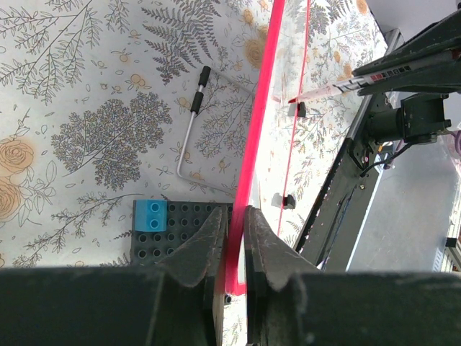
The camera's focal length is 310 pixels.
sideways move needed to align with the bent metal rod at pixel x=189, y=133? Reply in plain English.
The left-right offset of the bent metal rod at pixel x=189, y=133 with respect to the end effector is 64 mm left.
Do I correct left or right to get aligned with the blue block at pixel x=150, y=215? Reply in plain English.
To reach the blue block at pixel x=150, y=215, the hand has to go left.
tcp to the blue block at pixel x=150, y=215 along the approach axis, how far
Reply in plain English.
To be level with the blue block at pixel x=150, y=215, the gripper must still advance 90 mm.
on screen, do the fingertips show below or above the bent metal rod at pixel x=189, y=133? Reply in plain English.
The fingertips appear below the bent metal rod at pixel x=189, y=133 in the 2D image.
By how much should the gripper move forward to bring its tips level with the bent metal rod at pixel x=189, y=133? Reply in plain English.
Along where the gripper points, the separation between its tips and the bent metal rod at pixel x=189, y=133 is 201 mm.
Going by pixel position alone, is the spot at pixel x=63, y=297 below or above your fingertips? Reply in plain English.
In the image, the spot at pixel x=63, y=297 is below the fingertips.
